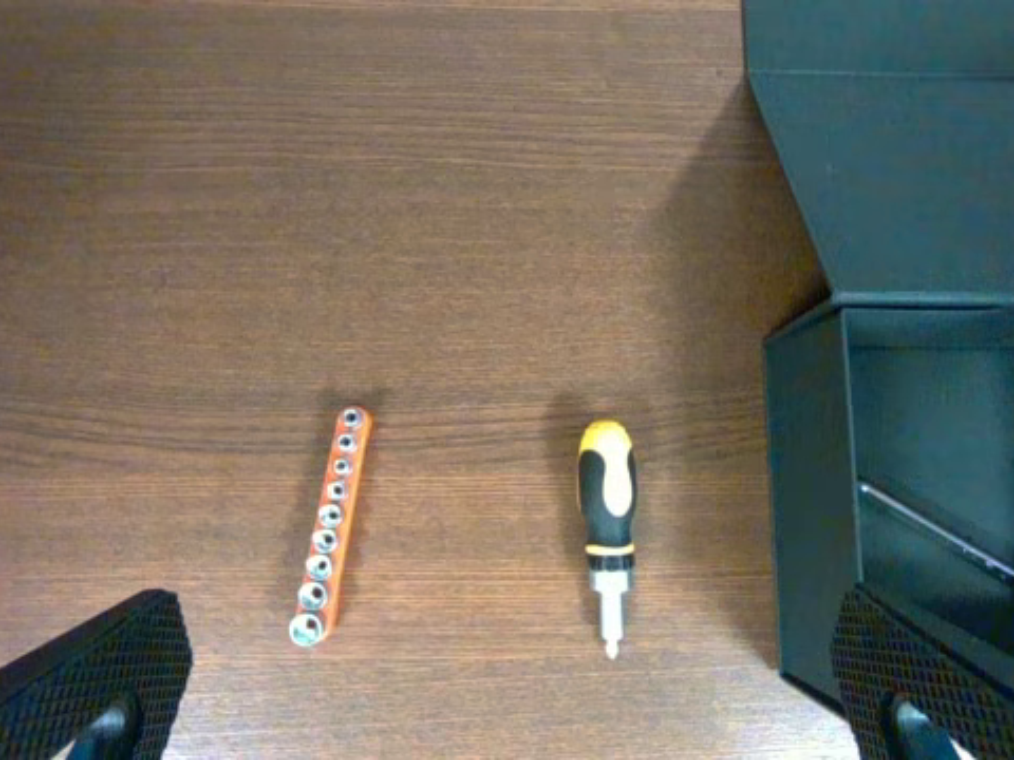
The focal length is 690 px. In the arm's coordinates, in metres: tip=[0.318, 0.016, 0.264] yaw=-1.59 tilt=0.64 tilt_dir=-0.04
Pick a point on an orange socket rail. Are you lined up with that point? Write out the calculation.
Orange socket rail: pixel (317, 592)
Going straight down, the gripper lands at: (501, 537)
Error right in the picture ≈ -0.092 m
Error up in the picture ≈ -0.028 m
Picture right, in the arm's axes = (cos(yaw), sin(yaw)) = (cos(-1.59), sin(-1.59)) = (-0.019, -1.000)
Picture up, in the arm's axes = (-sin(yaw), cos(yaw)) = (1.000, -0.019)
Move = error right × picture right + error up × picture up = -0.092 × (-0.019, -1.000) + (-0.028) × (1.000, -0.019) = (-0.026, 0.093) m
Target = tip + move = (0.318, 0.016) + (-0.026, 0.093) = (0.292, 0.109) m
Distance to move = √((-0.026)² + 0.093²) = 0.097 m
Lined up (within 0.02 m)? 0.097 ≥ 0.02, so no
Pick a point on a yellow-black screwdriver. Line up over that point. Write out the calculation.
Yellow-black screwdriver: pixel (605, 444)
Going straight down, the gripper lands at: (501, 537)
Error right in the picture ≈ 0.051 m
Error up in the picture ≈ 0.048 m
Picture right, in the arm's axes = (cos(yaw), sin(yaw)) = (cos(-1.59), sin(-1.59)) = (-0.019, -1.000)
Picture up, in the arm's axes = (-sin(yaw), cos(yaw)) = (1.000, -0.019)
Move = error right × picture right + error up × picture up = 0.051 × (-0.019, -1.000) + 0.048 × (1.000, -0.019) = (0.047, -0.052) m
Target = tip + move = (0.318, 0.016) + (0.047, -0.052) = (0.365, -0.036) m
Distance to move = √(0.047² + (-0.052)²) = 0.070 m
Lined up already (within 0.02 m)? 0.070 ≥ 0.02, so no
